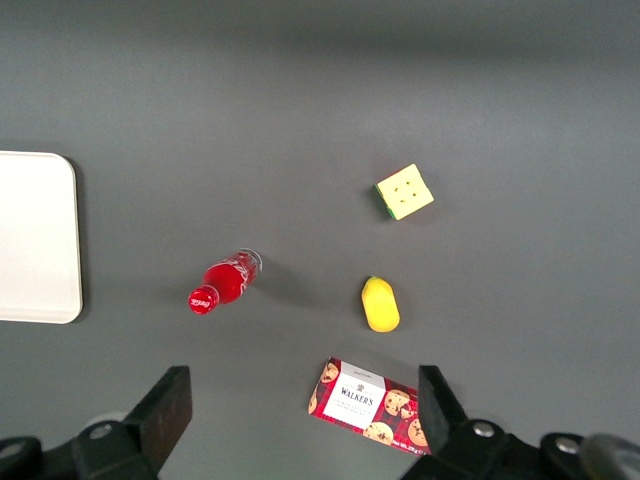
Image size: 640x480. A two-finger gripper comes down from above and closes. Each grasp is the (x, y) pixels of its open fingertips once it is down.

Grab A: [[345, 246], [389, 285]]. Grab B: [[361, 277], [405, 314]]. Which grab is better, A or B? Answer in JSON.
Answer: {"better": "B", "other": "finger_hits_object"}

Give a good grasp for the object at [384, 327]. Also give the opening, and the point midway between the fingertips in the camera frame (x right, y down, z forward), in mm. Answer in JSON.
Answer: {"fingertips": [[357, 307], [399, 296]], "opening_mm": 66, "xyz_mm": [82, 94, 583]}

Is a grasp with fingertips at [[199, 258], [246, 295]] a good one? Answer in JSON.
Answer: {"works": false, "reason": "slips"}

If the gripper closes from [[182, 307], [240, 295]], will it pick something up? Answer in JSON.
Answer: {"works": true}

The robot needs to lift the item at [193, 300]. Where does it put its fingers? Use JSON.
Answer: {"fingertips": [[200, 274], [229, 306]]}

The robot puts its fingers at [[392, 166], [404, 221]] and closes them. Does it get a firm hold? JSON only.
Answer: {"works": true}

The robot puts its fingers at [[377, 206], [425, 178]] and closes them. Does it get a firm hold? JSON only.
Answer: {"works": true}

